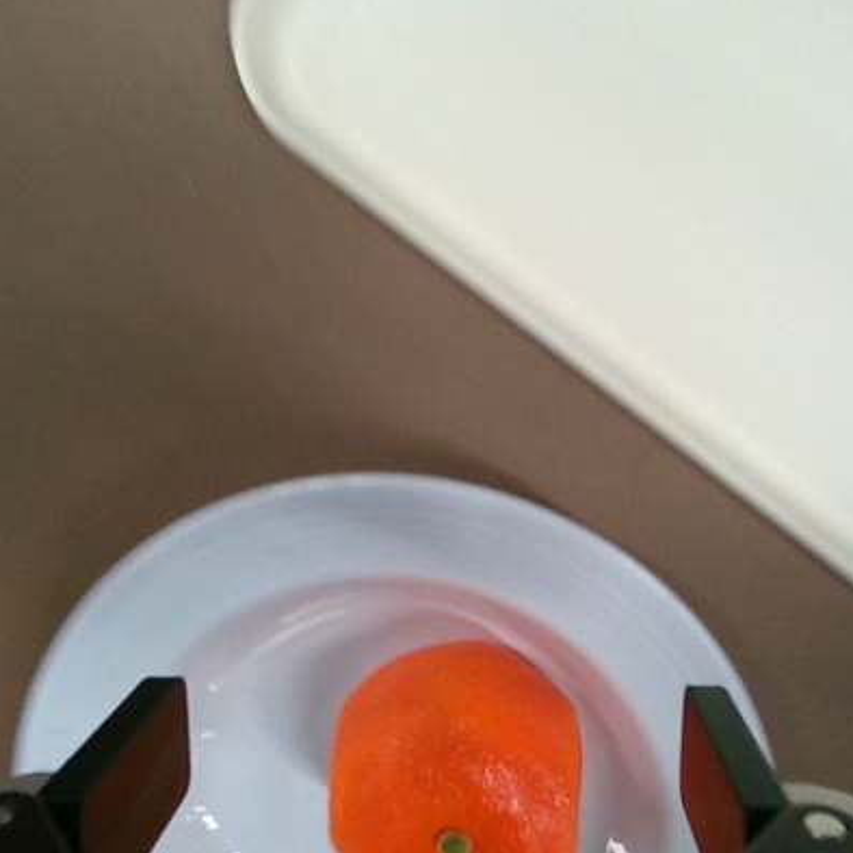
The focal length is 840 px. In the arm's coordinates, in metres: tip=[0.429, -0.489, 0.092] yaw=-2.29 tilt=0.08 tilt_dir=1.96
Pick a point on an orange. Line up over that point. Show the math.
Orange: at (455, 771)
Where the gripper would land: (462, 595)
Error right in the picture ~ 0.000 m
Error up in the picture ~ -0.033 m
Picture right, in the arm's axes = (cos(yaw), sin(yaw)) = (cos(-2.29), sin(-2.29)) = (-0.659, -0.752)
Picture up, in the arm's axes = (-sin(yaw), cos(yaw)) = (0.752, -0.659)
Move = error right * picture right + error up * picture up = 0.000 * (-0.659, -0.752) + (-0.033) * (0.752, -0.659) = (-0.025, 0.022) m
Goal = tip + move = (0.429, -0.489) + (-0.025, 0.022) = (0.404, -0.467) m
Length of the move = sqrt((-0.025)**2 + 0.022**2) = 0.033 m
Lined up already (within 0.02 m)? 0.033 >= 0.02, so no
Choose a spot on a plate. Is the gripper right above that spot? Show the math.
Plate: at (282, 589)
Where the gripper would land: (462, 595)
Error right in the picture ~ -0.050 m
Error up in the picture ~ 0.003 m
Picture right, in the arm's axes = (cos(yaw), sin(yaw)) = (cos(-2.29), sin(-2.29)) = (-0.659, -0.752)
Picture up, in the arm's axes = (-sin(yaw), cos(yaw)) = (0.752, -0.659)
Move = error right * picture right + error up * picture up = -0.050 * (-0.659, -0.752) + 0.003 * (0.752, -0.659) = (0.035, 0.036) m
Goal = tip + move = (0.429, -0.489) + (0.035, 0.036) = (0.464, -0.453) m
Length of the move = sqrt(0.035**2 + 0.036**2) = 0.050 m
Lined up (within 0.02 m)? 0.050 >= 0.02, so no
